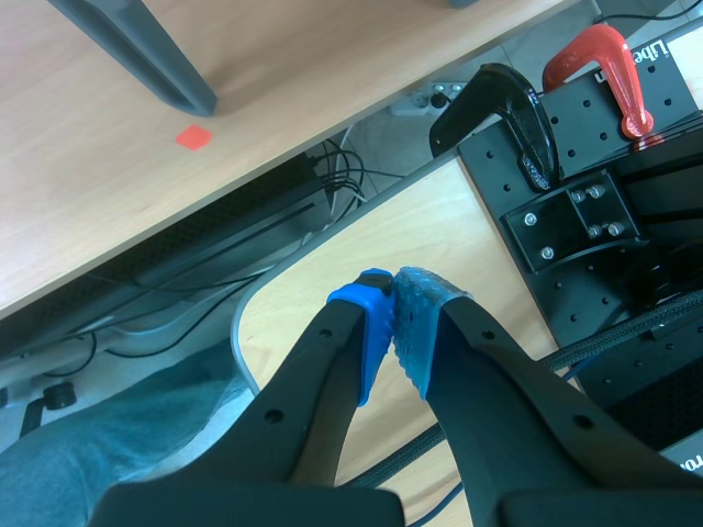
The direct distance between the point at 220,460 and the black perforated mount near 615,144 works out to 0.399 m.
The z-distance from the camera to the black perforated mount near 615,144 is 0.354 m.
The actual distance between the point at 651,220 and the point at 8,271 is close to 0.503 m.
The distance between the lens and the point at 353,475 is 0.363 m.
As far as I can tell, the point at 651,220 is 0.283 m from the camera.
The camera depth at the point at 588,41 is 0.352 m.
